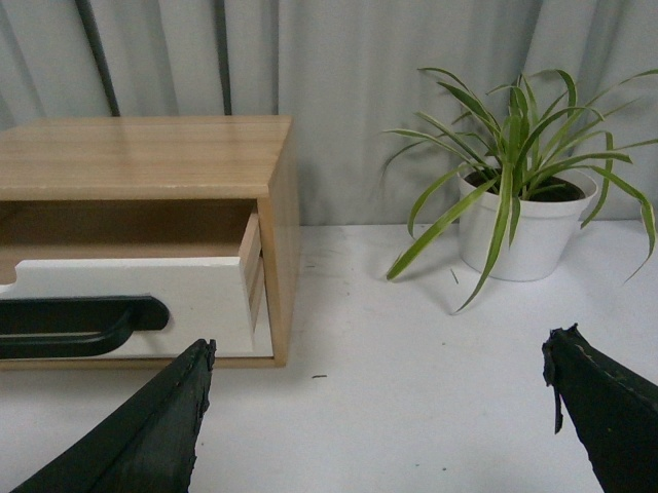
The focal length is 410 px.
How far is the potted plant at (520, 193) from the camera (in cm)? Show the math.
True span: about 28.8 cm
Edges: (520, 279), (521, 75)
Span in the image = sqrt((521 - 520)^2 + (279 - 75)^2) = 204 px
Depth = focal length * true span / span in the image = 410 * 28.8 / 204 = 57.9 cm
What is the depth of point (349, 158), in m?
0.65
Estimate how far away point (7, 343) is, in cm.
24.1
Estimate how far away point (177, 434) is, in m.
0.08
